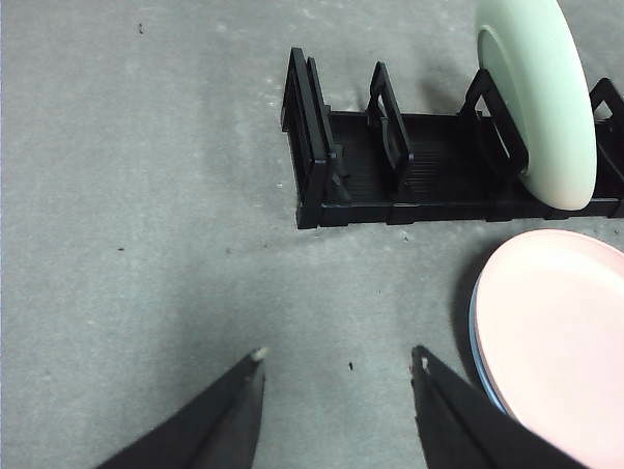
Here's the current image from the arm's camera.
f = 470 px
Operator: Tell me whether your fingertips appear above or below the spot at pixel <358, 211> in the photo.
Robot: The fingertips appear below the spot at pixel <358, 211> in the photo.
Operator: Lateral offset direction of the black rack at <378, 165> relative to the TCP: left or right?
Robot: Compared with the jaws, the black rack at <378, 165> is off to the right.
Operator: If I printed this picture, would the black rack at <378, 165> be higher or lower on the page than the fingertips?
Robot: The black rack at <378, 165> is higher in the picture.
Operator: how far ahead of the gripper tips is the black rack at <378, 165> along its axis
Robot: The approach depth from the fingertips to the black rack at <378, 165> is about 0.311 meters.
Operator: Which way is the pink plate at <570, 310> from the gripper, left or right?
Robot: To bring the tool in line with the pink plate at <570, 310>, nudge it right.
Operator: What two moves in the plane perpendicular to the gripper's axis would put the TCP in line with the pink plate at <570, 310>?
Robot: In the gripper frame, pointing the fingers straight at the pink plate at <570, 310> calls for a shift of 0.183 meters right and 0.107 meters down.
